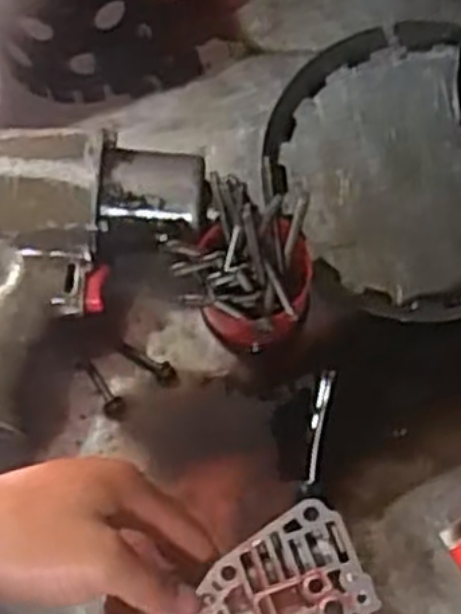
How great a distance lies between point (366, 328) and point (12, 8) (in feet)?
1.150

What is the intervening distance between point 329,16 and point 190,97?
0.369 ft

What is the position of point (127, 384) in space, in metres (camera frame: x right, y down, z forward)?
(-0.061, 0.047, 0.553)

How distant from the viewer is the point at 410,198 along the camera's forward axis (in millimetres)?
598

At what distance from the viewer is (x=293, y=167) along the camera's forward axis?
60.7cm

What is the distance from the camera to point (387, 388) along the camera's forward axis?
54.9 centimetres

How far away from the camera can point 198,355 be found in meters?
0.560

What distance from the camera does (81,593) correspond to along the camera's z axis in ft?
1.233

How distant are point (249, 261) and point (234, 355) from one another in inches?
2.25

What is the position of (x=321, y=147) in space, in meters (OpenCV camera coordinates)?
(0.057, -0.098, 0.610)

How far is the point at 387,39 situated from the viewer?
0.629m

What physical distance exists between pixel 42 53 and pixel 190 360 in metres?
0.300

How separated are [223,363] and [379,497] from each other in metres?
0.121

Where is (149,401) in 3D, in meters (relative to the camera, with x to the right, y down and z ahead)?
(-0.048, 0.056, 0.552)

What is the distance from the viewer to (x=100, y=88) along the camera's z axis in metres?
0.755

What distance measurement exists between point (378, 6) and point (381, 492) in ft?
1.057

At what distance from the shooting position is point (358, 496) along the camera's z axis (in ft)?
1.716

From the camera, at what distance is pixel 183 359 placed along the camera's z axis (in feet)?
1.835
